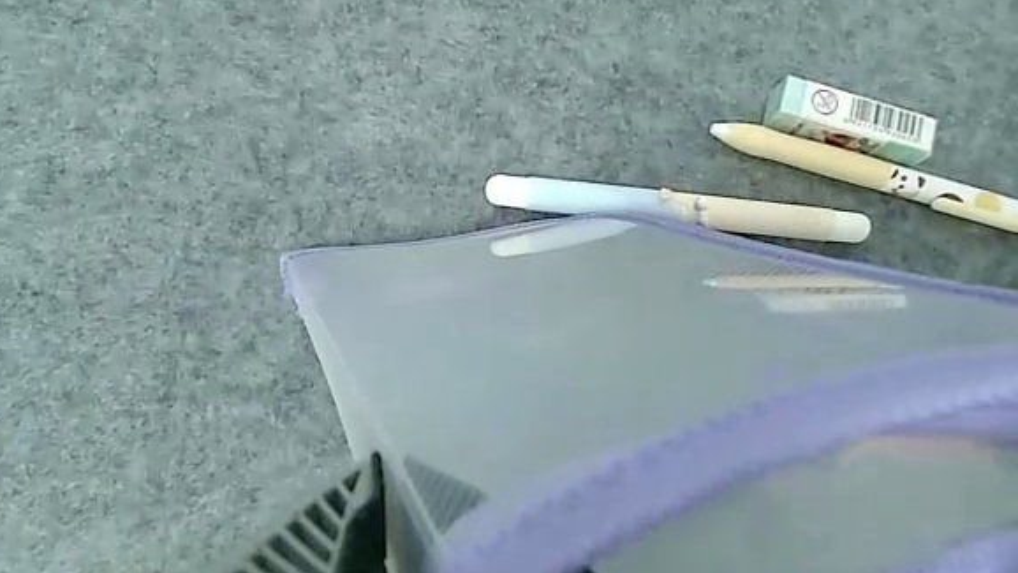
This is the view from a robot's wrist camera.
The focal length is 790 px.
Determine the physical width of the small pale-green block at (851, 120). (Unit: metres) 0.020 m
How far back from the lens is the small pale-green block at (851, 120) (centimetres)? 29.1 cm
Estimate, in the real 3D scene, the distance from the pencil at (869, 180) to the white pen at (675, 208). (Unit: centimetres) 7.5 cm
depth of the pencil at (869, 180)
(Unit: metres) 0.299 m
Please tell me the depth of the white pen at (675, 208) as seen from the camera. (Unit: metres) 0.292 m
